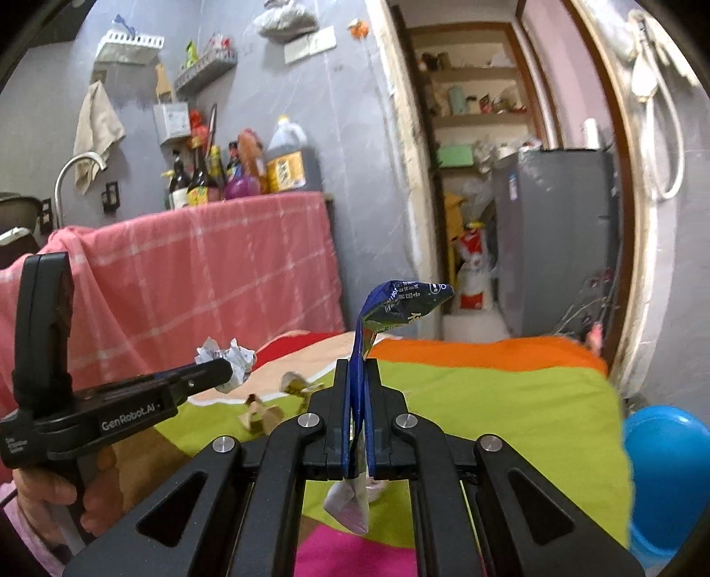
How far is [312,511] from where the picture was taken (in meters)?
0.150

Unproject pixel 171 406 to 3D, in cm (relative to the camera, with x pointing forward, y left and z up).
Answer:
(10.8, 9.2, -5.6)

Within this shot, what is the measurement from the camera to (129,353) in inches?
9.22

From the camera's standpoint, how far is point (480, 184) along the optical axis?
145.1 cm

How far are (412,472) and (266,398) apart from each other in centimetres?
26.7

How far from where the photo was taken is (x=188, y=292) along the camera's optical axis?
0.324 meters

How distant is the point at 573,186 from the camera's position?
727 millimetres

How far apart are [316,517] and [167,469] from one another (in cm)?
15.6

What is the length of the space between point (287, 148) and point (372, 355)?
1.926 feet

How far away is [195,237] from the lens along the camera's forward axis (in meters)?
0.330

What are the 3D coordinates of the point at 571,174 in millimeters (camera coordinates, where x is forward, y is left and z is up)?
(714, -840, 467)

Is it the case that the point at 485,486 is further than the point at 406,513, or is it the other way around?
the point at 406,513

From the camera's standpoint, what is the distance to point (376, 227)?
28.05 inches

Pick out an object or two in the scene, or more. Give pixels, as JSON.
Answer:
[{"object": "blue wrapper", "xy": [399, 306]}]

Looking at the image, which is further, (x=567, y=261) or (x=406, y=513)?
(x=567, y=261)

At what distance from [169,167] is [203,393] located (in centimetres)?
84.1

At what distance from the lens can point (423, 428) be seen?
0.072 m

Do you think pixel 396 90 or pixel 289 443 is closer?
pixel 289 443
